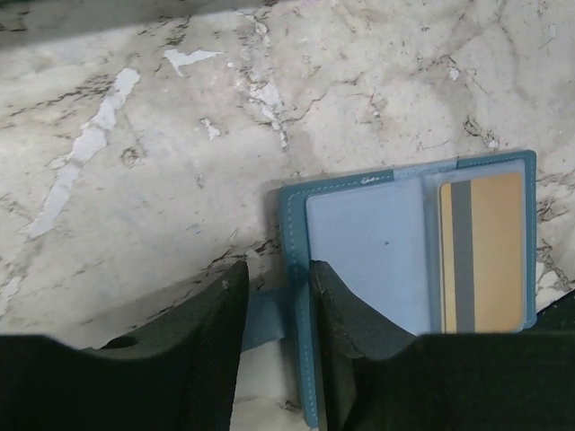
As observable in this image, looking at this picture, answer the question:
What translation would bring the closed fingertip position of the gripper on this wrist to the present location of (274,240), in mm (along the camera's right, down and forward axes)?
(-2, -10, 10)

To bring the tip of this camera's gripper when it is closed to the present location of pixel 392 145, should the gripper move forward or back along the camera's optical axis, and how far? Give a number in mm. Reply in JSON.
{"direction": "forward", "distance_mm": 30}

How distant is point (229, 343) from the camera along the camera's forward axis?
0.382 ft

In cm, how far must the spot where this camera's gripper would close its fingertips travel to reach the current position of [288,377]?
5.4

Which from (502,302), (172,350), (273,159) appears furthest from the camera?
(502,302)

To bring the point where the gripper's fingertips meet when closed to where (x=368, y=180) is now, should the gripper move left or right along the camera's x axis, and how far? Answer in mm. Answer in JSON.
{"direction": "right", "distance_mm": 38}

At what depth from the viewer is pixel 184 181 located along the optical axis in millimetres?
142

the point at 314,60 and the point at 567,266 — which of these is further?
the point at 567,266

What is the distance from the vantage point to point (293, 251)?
15.3cm

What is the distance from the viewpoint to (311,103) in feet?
0.53

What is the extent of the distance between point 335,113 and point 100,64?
9.0 centimetres

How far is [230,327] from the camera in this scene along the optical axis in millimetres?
116

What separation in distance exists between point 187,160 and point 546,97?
8.23 inches

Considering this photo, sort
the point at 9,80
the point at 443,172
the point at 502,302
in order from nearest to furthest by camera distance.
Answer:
1. the point at 9,80
2. the point at 443,172
3. the point at 502,302

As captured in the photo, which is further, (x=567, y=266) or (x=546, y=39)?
(x=567, y=266)

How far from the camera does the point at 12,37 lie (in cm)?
11.8

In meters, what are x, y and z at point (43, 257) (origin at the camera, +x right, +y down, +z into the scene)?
(-0.079, 0.014, 0.126)

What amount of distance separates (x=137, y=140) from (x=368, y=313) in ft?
0.32

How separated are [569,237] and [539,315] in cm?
5.4

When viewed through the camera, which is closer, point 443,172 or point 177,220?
point 177,220

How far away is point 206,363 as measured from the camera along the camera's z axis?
8.6 cm

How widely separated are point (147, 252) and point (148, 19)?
0.08m

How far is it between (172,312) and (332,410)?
4.5 cm

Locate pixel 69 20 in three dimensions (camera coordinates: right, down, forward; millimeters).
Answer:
(-68, -61, 124)

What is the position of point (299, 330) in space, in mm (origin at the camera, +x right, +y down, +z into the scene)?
(5, 48, 161)

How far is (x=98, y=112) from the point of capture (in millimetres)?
129

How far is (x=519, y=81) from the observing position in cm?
21.1
